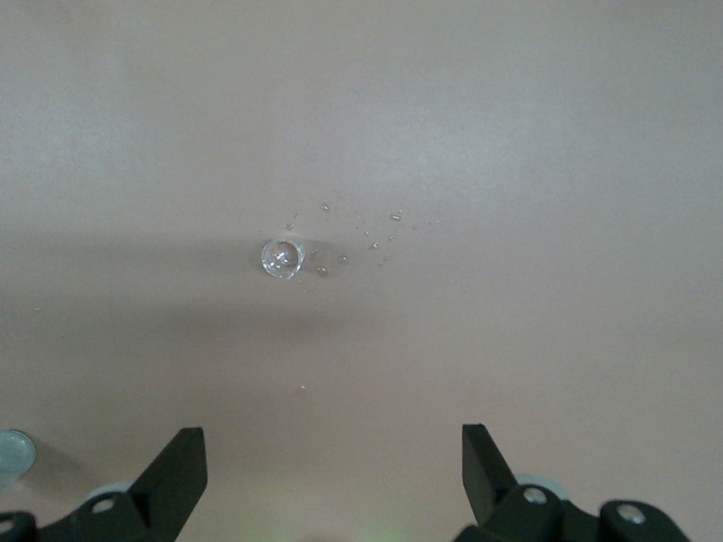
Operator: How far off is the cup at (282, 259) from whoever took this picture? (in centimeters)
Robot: 61.5 cm.
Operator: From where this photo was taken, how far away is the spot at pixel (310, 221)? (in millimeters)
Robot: 606 mm.
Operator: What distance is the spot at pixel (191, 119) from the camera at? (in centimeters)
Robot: 58.0 cm.
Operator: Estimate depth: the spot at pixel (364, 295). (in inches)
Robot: 24.6 in.
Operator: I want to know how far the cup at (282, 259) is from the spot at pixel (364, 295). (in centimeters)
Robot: 12.5 cm.
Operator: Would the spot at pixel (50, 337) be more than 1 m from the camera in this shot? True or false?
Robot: False.
